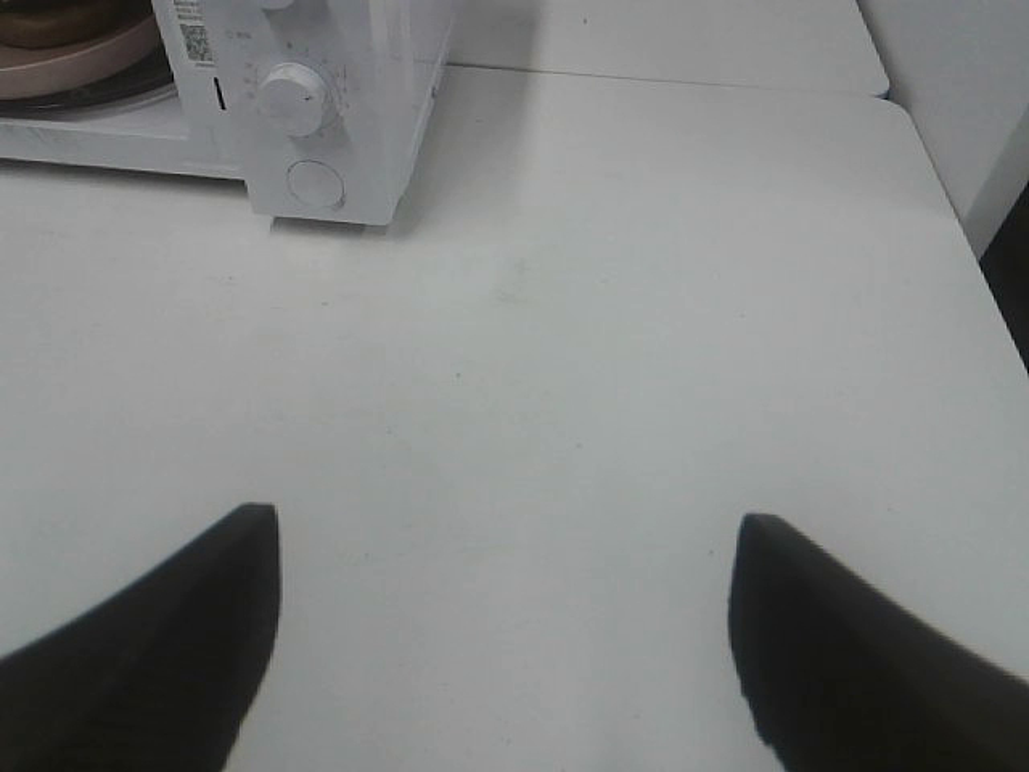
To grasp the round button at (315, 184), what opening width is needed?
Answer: A grasp on the round button at (315, 184) requires a jaw opening of about 3.5 cm.
